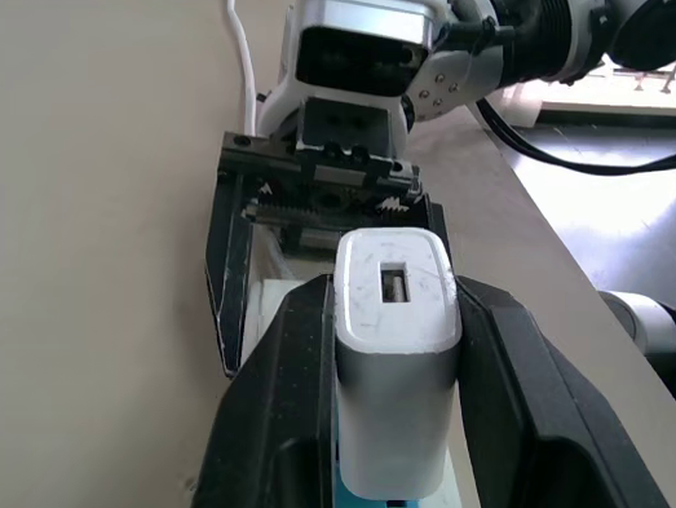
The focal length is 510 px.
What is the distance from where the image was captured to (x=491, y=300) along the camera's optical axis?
0.281 ft

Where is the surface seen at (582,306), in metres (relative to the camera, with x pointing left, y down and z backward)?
(-0.108, 0.023, -0.223)

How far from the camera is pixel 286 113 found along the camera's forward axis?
19.8 cm

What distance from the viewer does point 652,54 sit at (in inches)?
10.85

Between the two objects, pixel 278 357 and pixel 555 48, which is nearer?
pixel 278 357

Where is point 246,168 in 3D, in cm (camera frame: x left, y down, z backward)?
(3.2, -3.0, -17.8)

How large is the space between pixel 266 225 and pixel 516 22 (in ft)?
0.565

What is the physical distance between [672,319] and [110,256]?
14.62 inches

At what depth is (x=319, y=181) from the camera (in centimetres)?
18.5

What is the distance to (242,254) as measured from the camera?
6.41 inches

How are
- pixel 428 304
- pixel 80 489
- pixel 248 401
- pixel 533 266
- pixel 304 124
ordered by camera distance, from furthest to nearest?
pixel 533 266
pixel 304 124
pixel 80 489
pixel 428 304
pixel 248 401

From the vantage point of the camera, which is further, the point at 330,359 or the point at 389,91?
the point at 389,91

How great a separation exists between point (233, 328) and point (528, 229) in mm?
174

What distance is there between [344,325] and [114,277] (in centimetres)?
14.8

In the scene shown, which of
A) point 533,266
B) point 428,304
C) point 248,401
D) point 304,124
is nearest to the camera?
point 248,401

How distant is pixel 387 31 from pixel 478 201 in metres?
0.154

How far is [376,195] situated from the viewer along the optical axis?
0.192m

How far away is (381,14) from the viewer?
0.141 m

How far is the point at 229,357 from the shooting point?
0.473ft

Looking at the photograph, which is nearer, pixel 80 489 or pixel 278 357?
pixel 278 357

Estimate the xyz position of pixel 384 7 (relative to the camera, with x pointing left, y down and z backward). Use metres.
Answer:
(-0.013, -0.068, -0.140)

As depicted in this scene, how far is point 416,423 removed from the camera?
94 mm

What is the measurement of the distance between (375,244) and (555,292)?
0.521 ft
